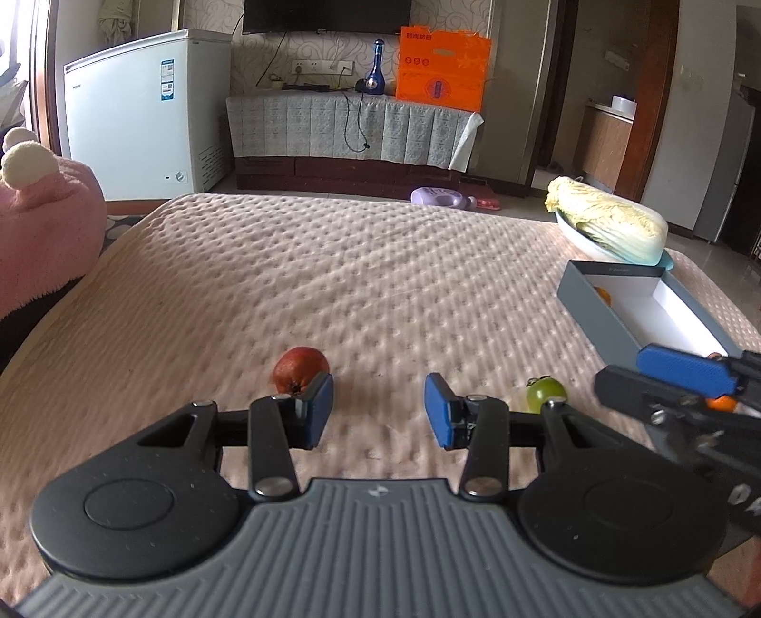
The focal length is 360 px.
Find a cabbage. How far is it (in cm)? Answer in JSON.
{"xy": [622, 226], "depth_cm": 38.7}
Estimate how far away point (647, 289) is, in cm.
34.0
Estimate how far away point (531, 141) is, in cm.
185.8
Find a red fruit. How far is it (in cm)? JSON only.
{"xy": [297, 365], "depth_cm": 19.2}
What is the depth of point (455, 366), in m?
0.242
